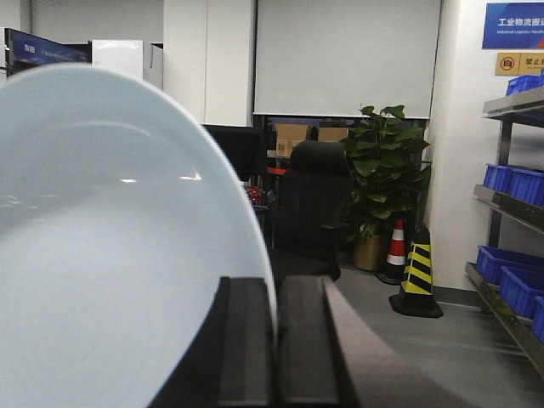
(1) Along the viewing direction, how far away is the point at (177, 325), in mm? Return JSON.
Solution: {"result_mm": 149}
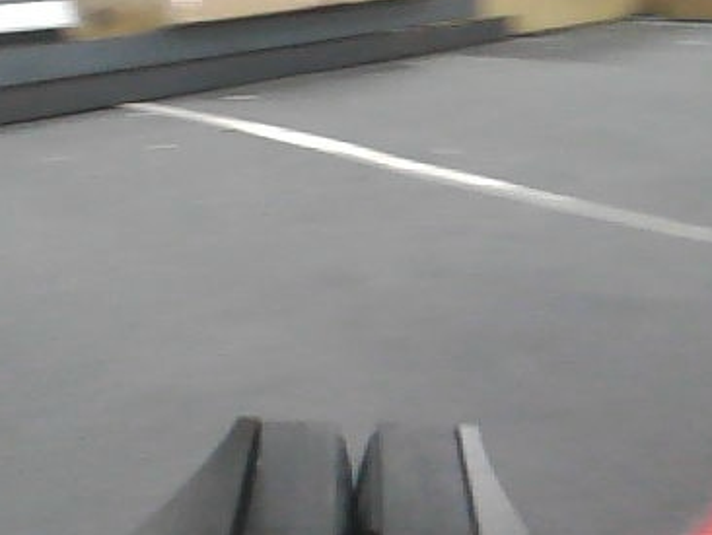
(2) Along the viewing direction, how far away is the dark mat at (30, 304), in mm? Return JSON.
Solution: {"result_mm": 545}
